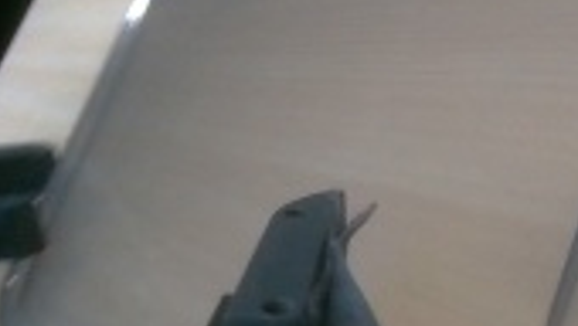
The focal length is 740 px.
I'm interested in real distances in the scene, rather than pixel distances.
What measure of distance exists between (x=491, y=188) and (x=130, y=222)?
160 millimetres

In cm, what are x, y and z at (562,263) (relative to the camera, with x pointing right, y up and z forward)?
(5.1, -1.9, 13.0)

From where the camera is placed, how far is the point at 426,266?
0.168 m

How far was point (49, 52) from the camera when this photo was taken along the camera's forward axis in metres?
0.450

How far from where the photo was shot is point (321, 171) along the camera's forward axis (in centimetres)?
21.0

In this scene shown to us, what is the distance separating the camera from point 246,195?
23.2cm

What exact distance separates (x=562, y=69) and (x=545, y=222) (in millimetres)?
38

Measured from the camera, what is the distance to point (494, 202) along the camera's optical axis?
15.9 cm

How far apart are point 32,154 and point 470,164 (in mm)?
229

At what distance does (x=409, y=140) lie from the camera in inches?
7.38

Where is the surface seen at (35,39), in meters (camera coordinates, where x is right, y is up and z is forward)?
(-0.149, 0.074, 0.478)

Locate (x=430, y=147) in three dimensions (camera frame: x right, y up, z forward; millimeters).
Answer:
(35, 4, 181)

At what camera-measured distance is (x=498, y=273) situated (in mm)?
150

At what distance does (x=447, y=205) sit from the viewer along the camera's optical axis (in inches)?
6.66

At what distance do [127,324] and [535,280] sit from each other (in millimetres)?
159

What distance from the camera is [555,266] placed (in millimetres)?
131
